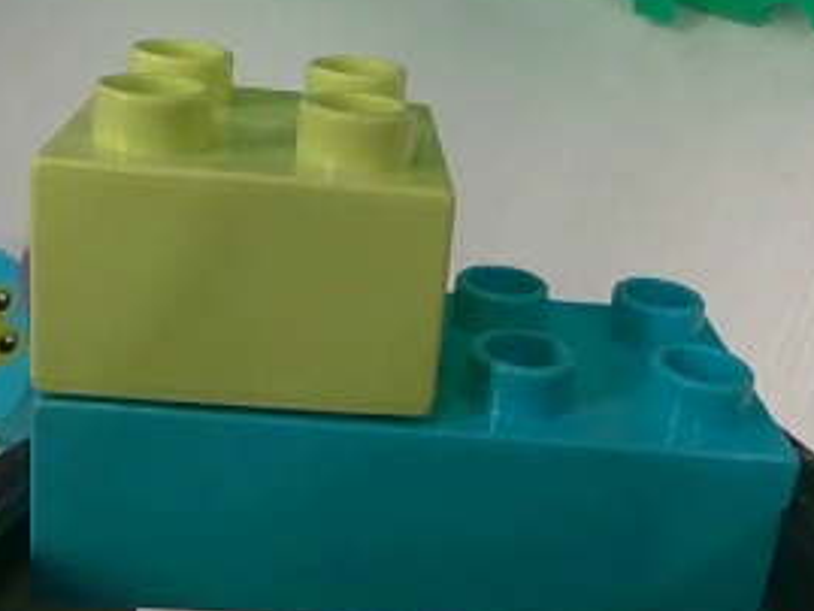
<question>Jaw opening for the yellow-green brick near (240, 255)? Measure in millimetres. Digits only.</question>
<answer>30</answer>
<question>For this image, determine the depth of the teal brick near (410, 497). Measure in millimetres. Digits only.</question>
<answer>98</answer>
